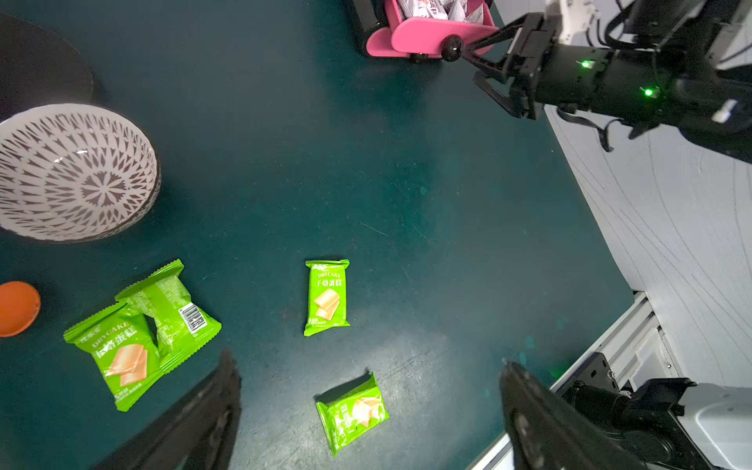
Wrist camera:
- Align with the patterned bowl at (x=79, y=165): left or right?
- left
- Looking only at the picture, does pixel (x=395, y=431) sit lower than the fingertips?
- yes
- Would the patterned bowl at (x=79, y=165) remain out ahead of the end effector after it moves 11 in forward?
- no
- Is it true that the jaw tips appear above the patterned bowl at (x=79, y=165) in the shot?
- no
